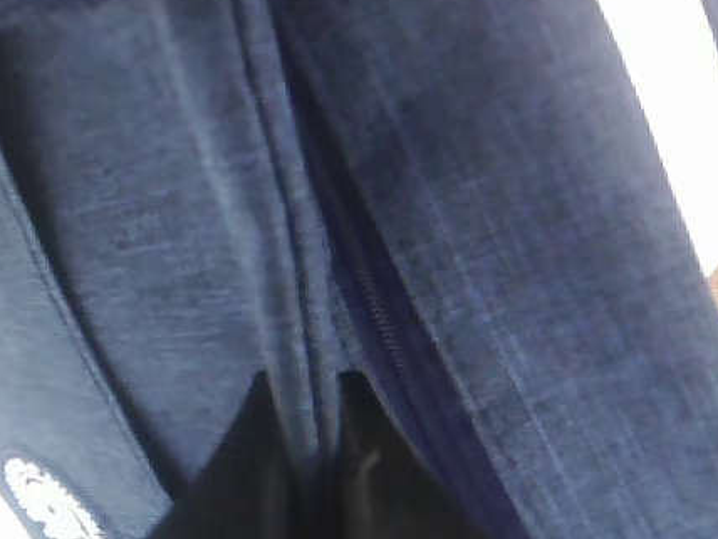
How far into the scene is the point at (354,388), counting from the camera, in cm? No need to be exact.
11 cm
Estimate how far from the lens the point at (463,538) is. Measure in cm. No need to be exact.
8 cm
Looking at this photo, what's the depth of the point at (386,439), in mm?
98 mm
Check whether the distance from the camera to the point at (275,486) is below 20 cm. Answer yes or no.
yes
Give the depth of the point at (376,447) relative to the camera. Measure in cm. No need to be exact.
10 cm
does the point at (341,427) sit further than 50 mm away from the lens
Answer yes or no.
yes
